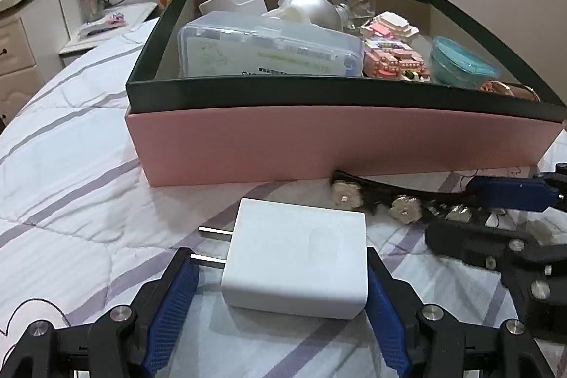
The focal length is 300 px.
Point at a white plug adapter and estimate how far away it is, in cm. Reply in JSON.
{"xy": [293, 259], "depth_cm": 9.9}
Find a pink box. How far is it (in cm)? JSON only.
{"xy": [246, 142], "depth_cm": 12.9}
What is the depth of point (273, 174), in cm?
14.6
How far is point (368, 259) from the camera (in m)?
0.104
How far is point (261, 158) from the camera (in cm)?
13.7
